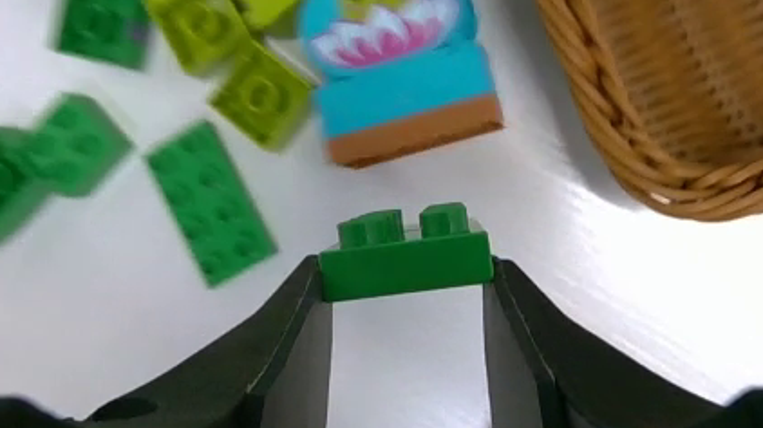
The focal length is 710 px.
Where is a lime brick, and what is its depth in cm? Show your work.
Pixel: (266, 98)
Edge pixels: (233, 72), (297, 123)
Span in pixels = sqrt((297 - 233)^2 + (123 - 72)^2) = 82 px
Actual span ≈ 3.3 cm
Distance = focal length * actual span / span in pixels = 710 * 3.3 / 82 = 28.6 cm
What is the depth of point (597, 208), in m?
0.276
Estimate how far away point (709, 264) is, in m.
0.269
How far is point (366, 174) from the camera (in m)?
0.292
